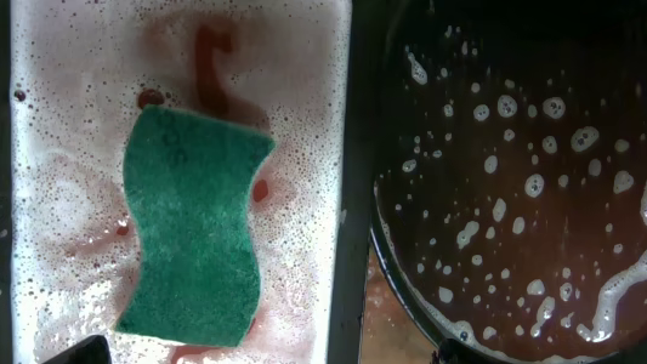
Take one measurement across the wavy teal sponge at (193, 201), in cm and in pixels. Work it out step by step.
True size ≈ 11.5 cm
Endpoints: (180, 342), (202, 118)
Apparent size = √((202 − 180)² + (342 − 118)²) = 225 px
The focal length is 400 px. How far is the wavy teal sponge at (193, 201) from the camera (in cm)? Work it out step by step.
Depth = focal length × true size / apparent size = 400 × 11.5 / 225 = 20.4 cm
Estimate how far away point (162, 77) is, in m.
0.21
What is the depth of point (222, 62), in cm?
21.1
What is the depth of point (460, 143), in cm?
24.8
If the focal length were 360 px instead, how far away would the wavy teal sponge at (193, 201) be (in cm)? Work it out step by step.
Depth = focal length × true size / apparent size = 360 × 11.5 / 225 = 18.4 cm
